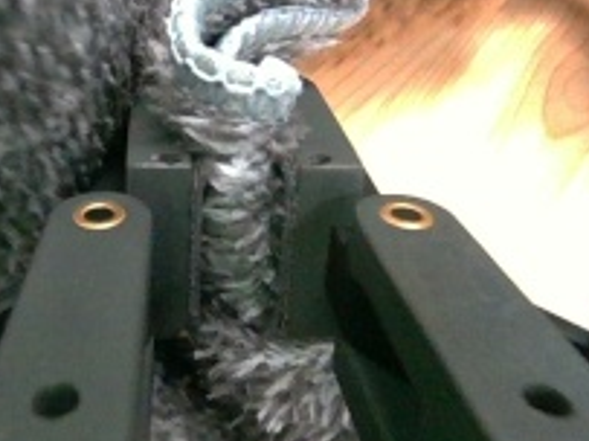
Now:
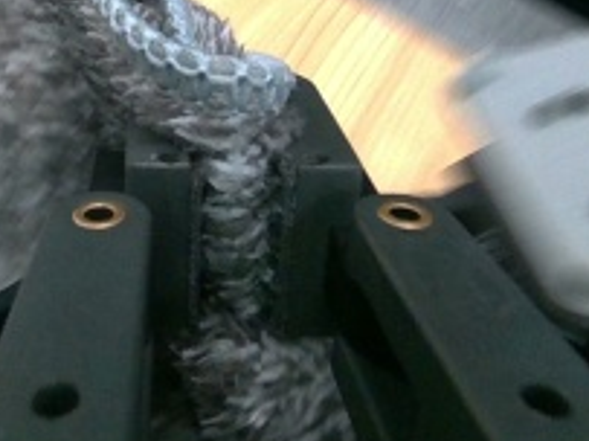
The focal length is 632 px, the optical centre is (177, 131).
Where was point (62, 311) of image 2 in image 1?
on the gripper
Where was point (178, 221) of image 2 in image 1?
moved
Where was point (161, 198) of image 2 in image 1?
on the gripper
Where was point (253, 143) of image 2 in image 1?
moved
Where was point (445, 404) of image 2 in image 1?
on the gripper
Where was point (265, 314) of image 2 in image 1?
moved
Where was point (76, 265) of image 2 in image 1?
on the gripper
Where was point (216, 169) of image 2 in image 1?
moved
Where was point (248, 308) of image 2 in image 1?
moved
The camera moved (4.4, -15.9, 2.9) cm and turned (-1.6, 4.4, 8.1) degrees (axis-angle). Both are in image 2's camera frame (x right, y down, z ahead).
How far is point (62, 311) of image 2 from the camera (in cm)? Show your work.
Same point in image 1: it moves with the camera, so can't triangulate
Depth by eye: about 6.1 cm
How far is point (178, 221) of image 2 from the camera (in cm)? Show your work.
Same point in image 1: it moved, so can't triangulate
Depth by eye: about 8.8 cm
